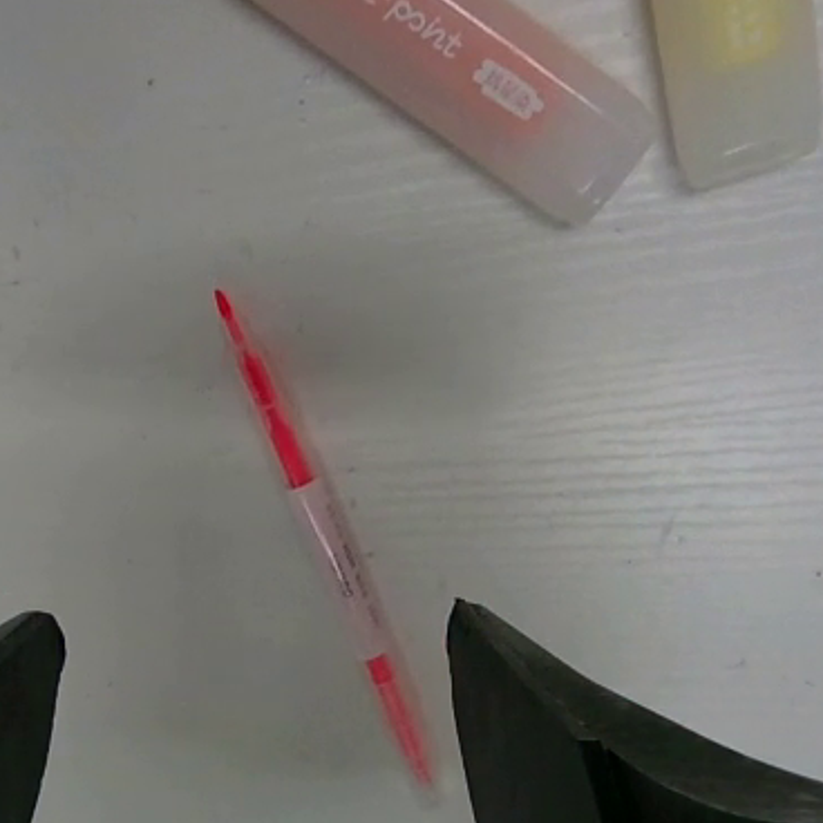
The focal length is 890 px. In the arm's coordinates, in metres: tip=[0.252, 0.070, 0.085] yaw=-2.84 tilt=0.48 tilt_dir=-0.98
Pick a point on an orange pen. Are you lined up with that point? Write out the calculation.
Orange pen: pixel (311, 495)
Spot straight below the gripper: (298, 492)
Offset right in the picture ≈ 0.003 m
Offset up in the picture ≈ -0.001 m
Picture right, in the arm's axes = (cos(yaw), sin(yaw)) = (cos(-2.84), sin(-2.84)) = (-0.955, -0.297)
Picture up, in the arm's axes = (-sin(yaw), cos(yaw)) = (0.297, -0.955)
Move = offset right × picture right + offset up × picture up = 0.003 × (-0.955, -0.297) + (-0.001) × (0.297, -0.955) = (-0.003, 0.000) m
Goal = tip + move = (0.252, 0.070) + (-0.003, 0.000) = (0.249, 0.070) m
Length of the move = √((-0.003)² + 0.000²) = 0.003 m
Lined up (within 0.02 m)? 0.003 < 0.02, so yes
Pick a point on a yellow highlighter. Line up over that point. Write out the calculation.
Yellow highlighter: pixel (734, 25)
Spot straight below the gripper: (298, 492)
Offset right in the picture ≈ 0.075 m
Offset up in the picture ≈ 0.092 m
Picture right, in the arm's axes = (cos(yaw), sin(yaw)) = (cos(-2.84), sin(-2.84)) = (-0.955, -0.297)
Picture up, in the arm's axes = (-sin(yaw), cos(yaw)) = (0.297, -0.955)
Move = offset right × picture right + offset up × picture up = 0.075 × (-0.955, -0.297) + 0.092 × (0.297, -0.955) = (-0.044, -0.110) m
Goal = tip + move = (0.252, 0.070) + (-0.044, -0.110) = (0.208, -0.040) m
Length of the move = √((-0.044)² + (-0.110)²) = 0.118 m
Lined up already (within 0.02 m)? 0.118 ≥ 0.02, so no
